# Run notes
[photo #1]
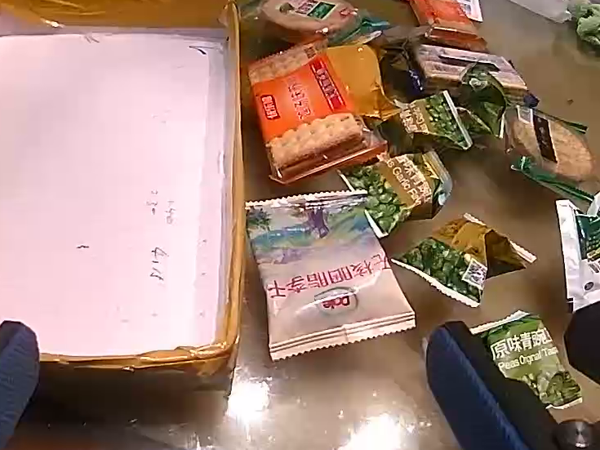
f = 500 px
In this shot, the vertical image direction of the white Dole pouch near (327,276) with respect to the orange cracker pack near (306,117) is down.
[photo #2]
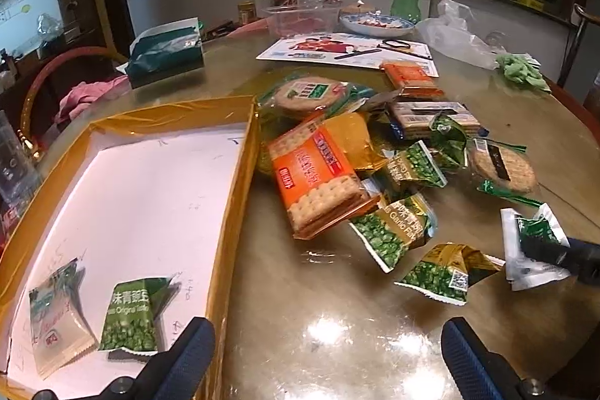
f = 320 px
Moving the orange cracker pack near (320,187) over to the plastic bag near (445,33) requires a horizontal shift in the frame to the right.
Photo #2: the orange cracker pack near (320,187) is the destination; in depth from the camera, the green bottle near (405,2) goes closer
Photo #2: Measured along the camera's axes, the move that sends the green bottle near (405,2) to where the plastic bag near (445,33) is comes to 0.015 metres to the right, 0.260 metres down and 0.192 metres back.
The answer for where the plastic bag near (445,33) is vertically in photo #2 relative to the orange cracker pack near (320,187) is up.
